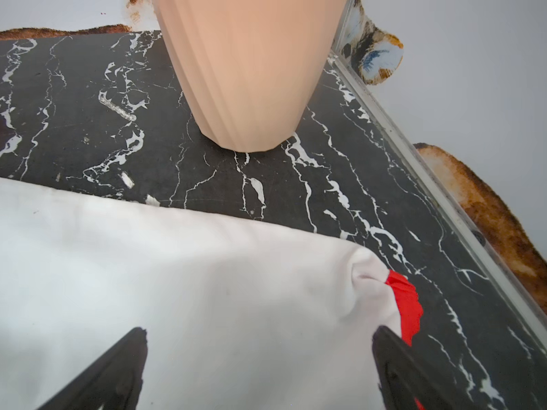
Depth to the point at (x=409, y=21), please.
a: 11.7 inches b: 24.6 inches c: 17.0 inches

a

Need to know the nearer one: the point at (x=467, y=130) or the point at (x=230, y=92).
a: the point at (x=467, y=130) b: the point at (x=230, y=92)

b

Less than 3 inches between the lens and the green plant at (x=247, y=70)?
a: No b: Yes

a

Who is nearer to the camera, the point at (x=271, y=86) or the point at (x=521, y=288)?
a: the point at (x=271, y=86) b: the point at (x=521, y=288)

a

